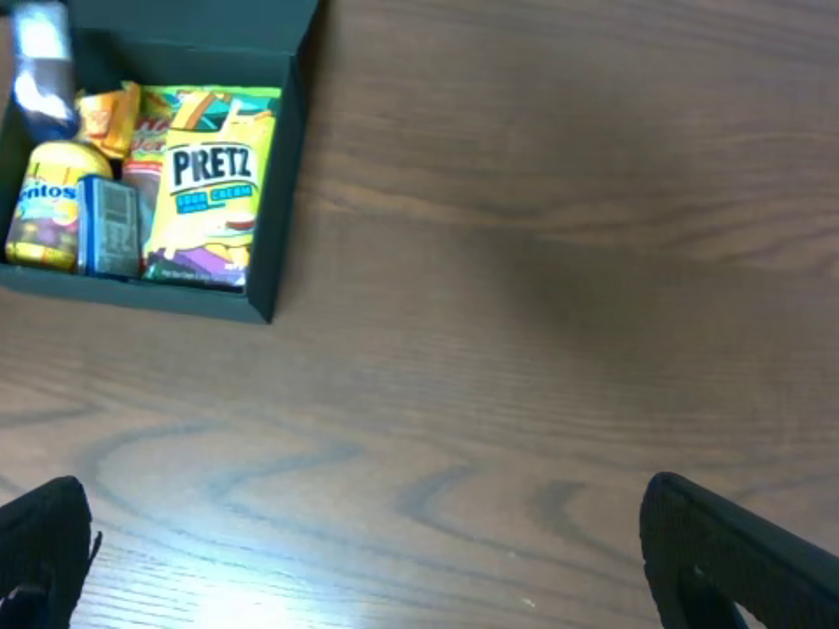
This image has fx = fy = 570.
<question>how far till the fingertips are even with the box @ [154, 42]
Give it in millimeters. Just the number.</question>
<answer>372</answer>
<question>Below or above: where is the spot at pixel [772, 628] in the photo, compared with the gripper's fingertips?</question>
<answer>below</answer>
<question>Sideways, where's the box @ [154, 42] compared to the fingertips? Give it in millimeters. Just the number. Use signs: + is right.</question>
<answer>-147</answer>
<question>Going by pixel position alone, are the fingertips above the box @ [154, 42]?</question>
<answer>no</answer>
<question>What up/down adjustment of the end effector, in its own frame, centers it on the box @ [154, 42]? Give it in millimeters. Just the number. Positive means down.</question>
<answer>-79</answer>
